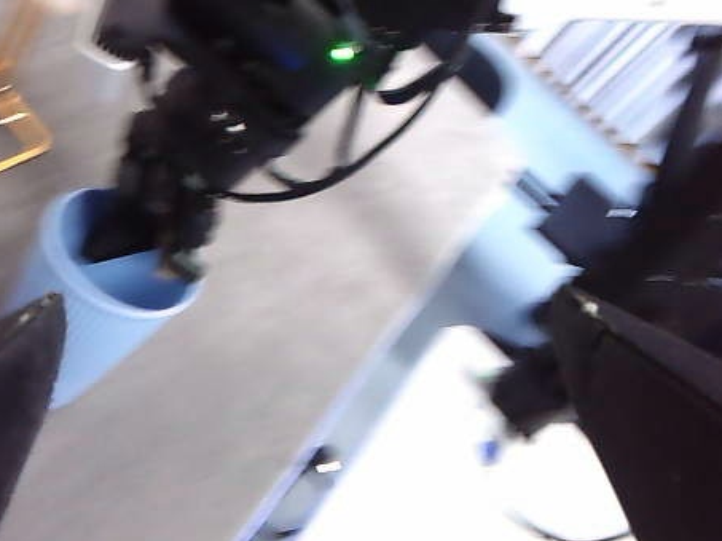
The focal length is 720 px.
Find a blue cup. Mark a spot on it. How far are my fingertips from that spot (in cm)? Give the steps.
Where the fingertips would meet: at (309, 313), depth ≈ 13.3 cm
Blue cup: at (104, 316), depth ≈ 34.9 cm
Forward = object depth - fingertip depth = 34.9 - 13.3 = 21.6 cm
Right of the fingertips ≈ -9.9 cm
Down from the fingertips ≈ 4.5 cm
Distance = √(forward² + right² + down²) = √(21.6² + (-9.9)² + 4.5²) = 24.2 cm
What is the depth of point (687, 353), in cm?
10.3
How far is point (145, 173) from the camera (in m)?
0.376
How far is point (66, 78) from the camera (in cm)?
59.1
